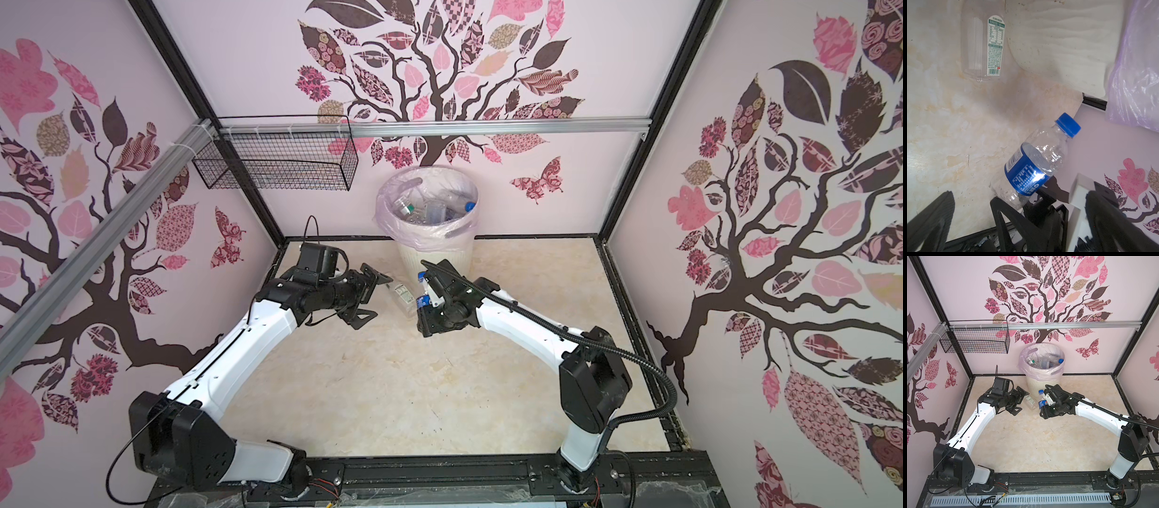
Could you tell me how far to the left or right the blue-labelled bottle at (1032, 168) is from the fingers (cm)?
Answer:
1.9 to the right
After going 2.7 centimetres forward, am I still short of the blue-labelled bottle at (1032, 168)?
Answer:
Yes.
